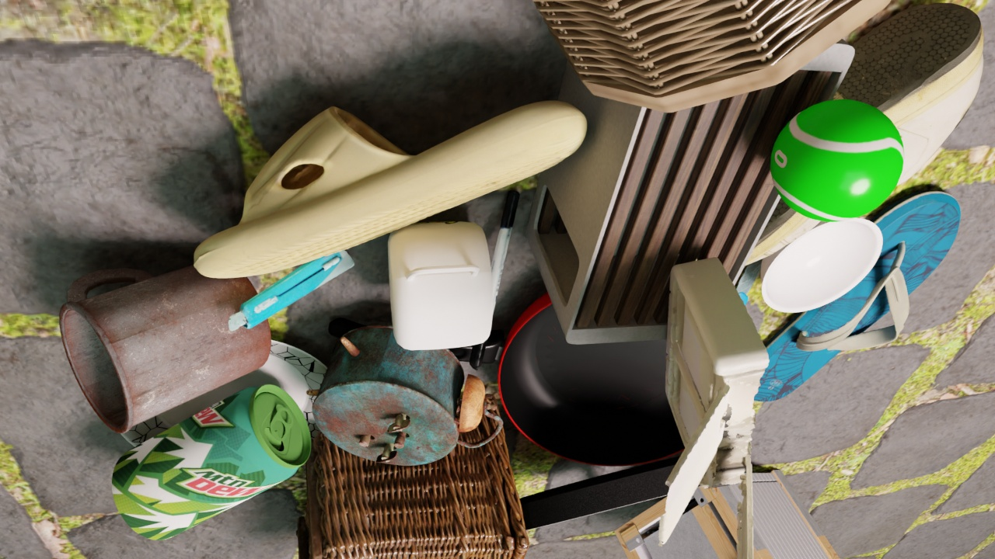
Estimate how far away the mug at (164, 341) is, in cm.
49.2
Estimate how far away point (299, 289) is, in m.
0.49
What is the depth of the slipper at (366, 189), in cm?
45.6
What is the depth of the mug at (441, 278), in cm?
51.8
